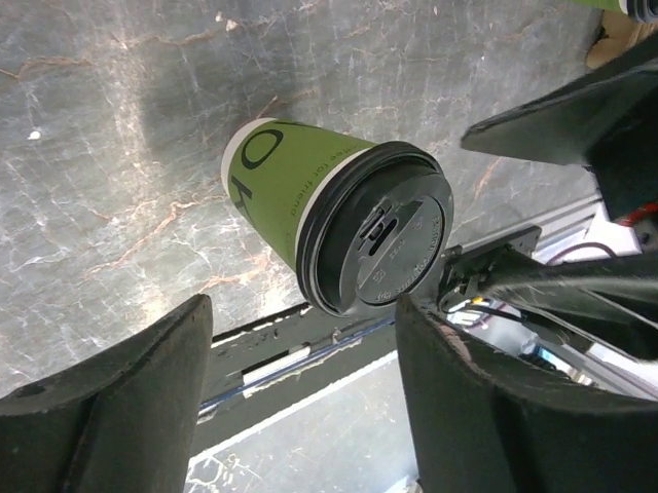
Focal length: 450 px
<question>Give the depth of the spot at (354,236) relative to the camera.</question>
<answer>approximately 0.183 meters</answer>
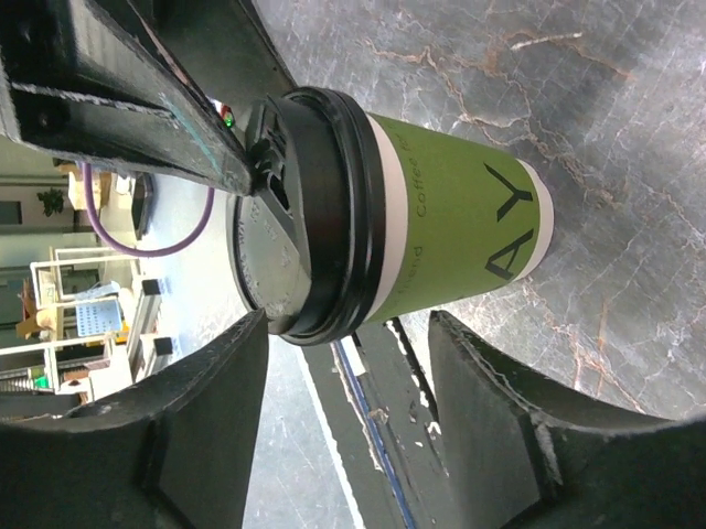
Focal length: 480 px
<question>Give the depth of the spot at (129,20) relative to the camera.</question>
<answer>approximately 0.143 meters</answer>
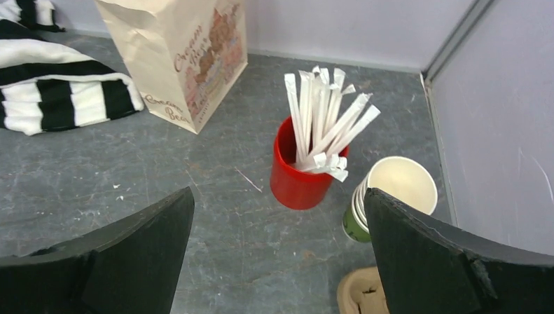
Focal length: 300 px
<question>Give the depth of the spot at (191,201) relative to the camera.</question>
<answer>approximately 0.150 meters</answer>
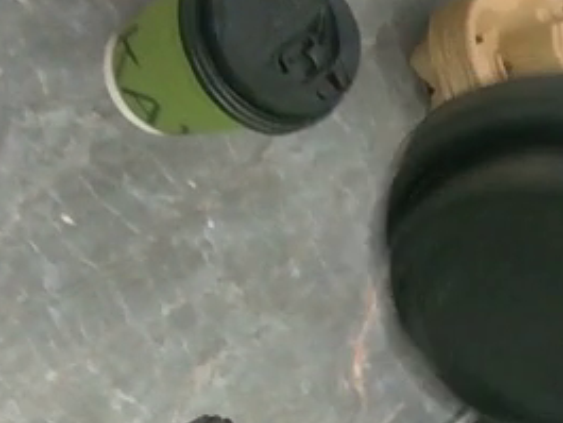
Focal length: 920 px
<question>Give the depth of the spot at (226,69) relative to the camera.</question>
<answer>approximately 0.423 meters</answer>
